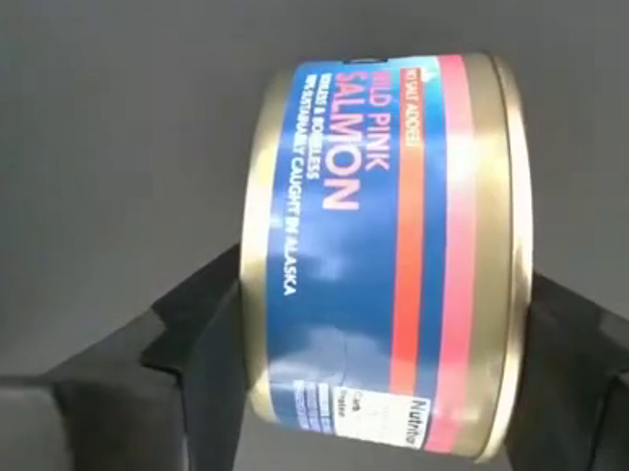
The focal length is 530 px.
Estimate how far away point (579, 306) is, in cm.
7.7
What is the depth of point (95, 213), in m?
0.191
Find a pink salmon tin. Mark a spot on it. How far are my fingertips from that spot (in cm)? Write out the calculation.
Where the fingertips would meet: pixel (361, 276), depth ~ 11.0 cm
Pink salmon tin: pixel (390, 252), depth ~ 8.0 cm
Forward = object depth - fingertip depth = 8.0 - 11.0 = -3.0 cm
Right of the fingertips ~ 0.2 cm
Down from the fingertips ~ -0.9 cm
Total distance = sqrt(forward**2 + right**2 + down**2) = sqrt((-3.0)**2 + 0.2**2 + (-0.9)**2) = 3.1 cm
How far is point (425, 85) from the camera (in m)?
0.091
